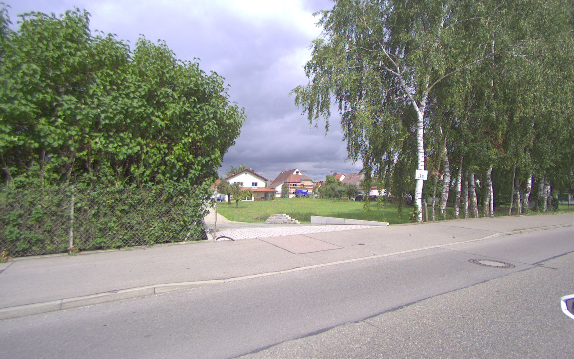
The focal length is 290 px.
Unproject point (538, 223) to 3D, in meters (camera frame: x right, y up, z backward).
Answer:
(9.79, -1.57, -11.55)

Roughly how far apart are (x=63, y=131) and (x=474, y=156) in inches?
547

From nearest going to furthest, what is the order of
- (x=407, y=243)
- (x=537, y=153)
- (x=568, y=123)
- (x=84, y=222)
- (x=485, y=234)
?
(x=84, y=222), (x=407, y=243), (x=485, y=234), (x=568, y=123), (x=537, y=153)

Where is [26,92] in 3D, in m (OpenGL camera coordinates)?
(-4.60, 1.49, -5.14)

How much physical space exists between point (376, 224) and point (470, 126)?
722 centimetres

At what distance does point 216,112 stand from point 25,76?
10.8 feet

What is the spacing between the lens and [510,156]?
13.5 metres

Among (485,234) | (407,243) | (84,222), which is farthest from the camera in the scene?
(485,234)

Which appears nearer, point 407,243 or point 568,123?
point 407,243

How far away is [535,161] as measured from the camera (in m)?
16.5

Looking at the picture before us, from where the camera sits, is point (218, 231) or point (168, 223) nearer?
point (168, 223)

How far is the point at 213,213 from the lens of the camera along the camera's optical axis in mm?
7217

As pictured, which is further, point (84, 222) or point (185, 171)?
point (185, 171)

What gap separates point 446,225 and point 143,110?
9982mm

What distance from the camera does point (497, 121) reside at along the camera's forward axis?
12.3m

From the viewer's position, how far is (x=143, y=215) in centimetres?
649

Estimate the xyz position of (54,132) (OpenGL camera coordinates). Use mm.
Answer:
(-4311, 867, -5413)

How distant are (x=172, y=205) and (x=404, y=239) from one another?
6.00m

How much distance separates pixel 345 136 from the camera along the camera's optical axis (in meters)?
15.1

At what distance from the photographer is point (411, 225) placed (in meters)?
10.3

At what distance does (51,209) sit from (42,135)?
1381 mm

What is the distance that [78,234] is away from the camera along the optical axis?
19.5ft

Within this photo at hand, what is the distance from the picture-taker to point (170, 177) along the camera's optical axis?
7.23 meters
